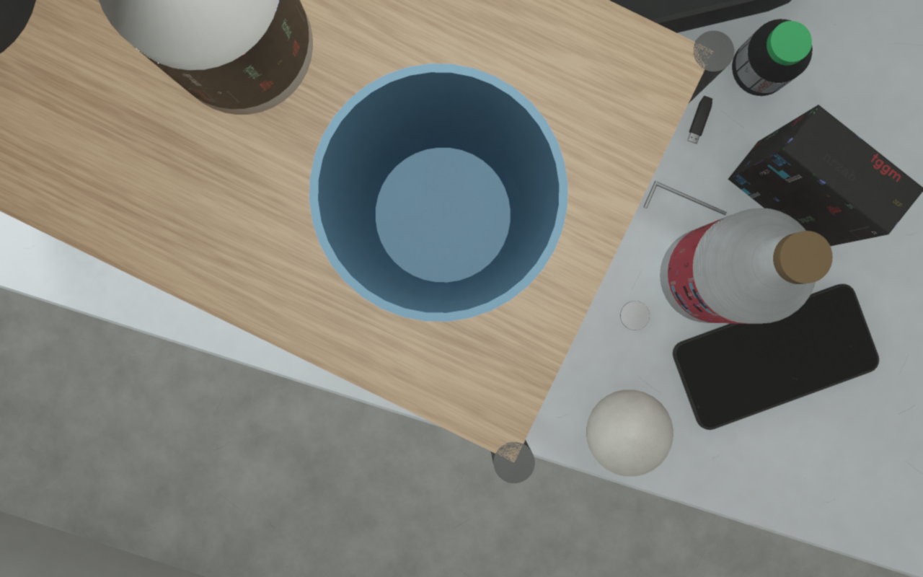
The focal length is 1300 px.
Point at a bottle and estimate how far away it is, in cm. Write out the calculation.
Location: (744, 268)
Edges: (746, 210), (746, 323)
Size in pixels = 323 − 210 = 113 px
True size ≈ 7.4 cm
Distance = focal length × true size / size in pixels = 1300 × 7.4 / 113 = 85.1 cm
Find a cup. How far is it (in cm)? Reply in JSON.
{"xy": [438, 192], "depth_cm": 54.3}
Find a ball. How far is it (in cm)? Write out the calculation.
Location: (629, 433)
Edges: (590, 413), (668, 452)
Size in pixels = √((668 − 590)² + (452 − 413)²) = 87 px
True size ≈ 6.5 cm
Distance = focal length × true size / size in pixels = 1300 × 6.5 / 87 = 97.1 cm
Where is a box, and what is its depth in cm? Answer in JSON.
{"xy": [826, 179], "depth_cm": 86.4}
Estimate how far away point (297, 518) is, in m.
1.764
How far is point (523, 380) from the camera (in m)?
0.545
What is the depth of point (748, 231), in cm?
82.7
